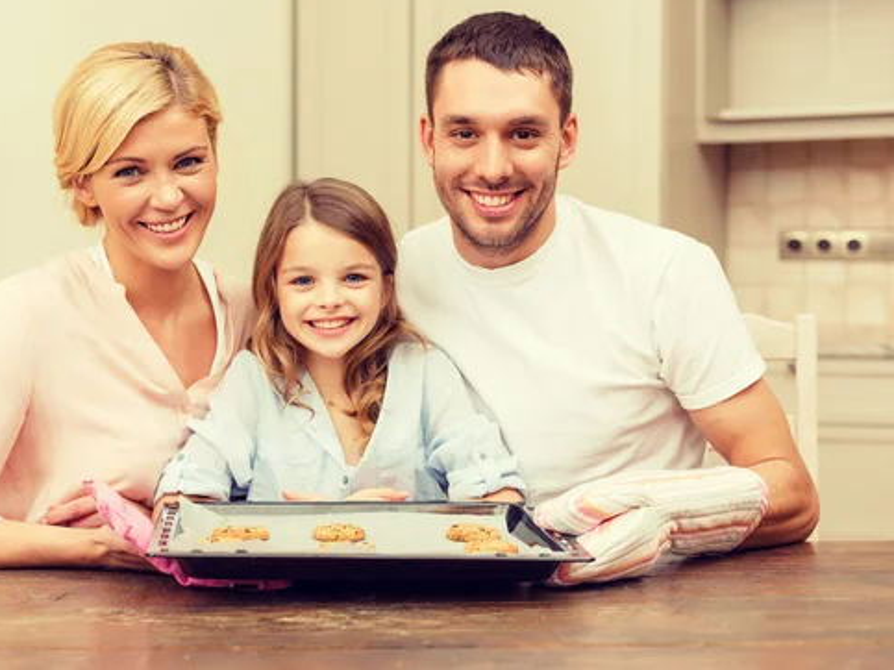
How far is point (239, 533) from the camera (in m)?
1.426
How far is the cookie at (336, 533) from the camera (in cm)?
142.5
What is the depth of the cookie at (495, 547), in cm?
137.9
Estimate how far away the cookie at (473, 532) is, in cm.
144.4
